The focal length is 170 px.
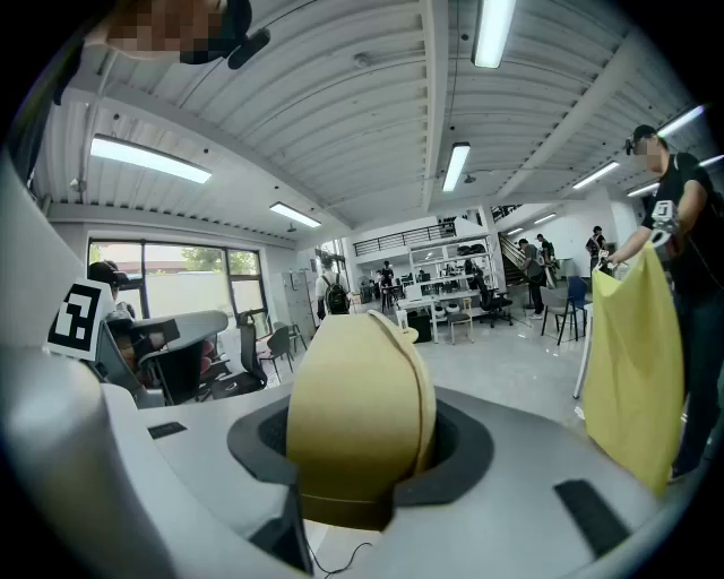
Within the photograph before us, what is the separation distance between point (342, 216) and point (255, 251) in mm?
2337

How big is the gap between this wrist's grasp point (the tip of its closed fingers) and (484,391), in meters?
1.909

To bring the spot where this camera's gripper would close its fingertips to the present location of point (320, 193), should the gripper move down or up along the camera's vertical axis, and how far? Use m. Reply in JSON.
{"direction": "up", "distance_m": 1.768}

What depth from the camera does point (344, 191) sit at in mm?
2751

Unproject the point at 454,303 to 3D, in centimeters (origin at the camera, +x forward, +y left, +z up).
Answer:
(363.3, -209.4, -25.3)

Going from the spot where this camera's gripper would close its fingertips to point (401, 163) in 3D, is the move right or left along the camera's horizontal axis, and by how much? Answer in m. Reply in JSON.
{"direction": "right", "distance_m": 0.577}

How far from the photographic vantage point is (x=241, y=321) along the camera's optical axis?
1.681m

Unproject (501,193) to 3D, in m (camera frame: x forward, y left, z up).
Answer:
(3.019, -3.272, 2.333)

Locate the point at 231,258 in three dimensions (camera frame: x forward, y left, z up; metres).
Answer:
(3.186, 2.912, 0.760)

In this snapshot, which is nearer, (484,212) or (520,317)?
(520,317)

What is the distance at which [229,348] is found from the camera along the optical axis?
2.619 metres

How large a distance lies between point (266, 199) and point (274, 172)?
0.852 m

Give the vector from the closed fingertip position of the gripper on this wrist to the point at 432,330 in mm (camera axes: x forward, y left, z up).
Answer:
(3125, -1405, -713)

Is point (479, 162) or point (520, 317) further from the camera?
point (520, 317)

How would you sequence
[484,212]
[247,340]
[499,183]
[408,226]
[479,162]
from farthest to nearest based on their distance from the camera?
[408,226] > [484,212] > [499,183] > [479,162] > [247,340]

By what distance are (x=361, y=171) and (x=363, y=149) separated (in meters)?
0.455

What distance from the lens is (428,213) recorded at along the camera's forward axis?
3830mm

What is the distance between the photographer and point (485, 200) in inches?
130.72

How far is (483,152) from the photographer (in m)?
1.832

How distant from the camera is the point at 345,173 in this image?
2242 millimetres

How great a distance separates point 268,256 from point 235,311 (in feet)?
5.088

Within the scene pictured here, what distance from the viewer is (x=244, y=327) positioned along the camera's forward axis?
5.437ft

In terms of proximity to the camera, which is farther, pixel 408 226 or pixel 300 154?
pixel 408 226

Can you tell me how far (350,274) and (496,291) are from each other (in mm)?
4983

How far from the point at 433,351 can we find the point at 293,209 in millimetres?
3107

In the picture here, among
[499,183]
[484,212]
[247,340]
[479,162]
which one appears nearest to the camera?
[247,340]

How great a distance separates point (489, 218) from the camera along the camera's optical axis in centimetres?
336.8
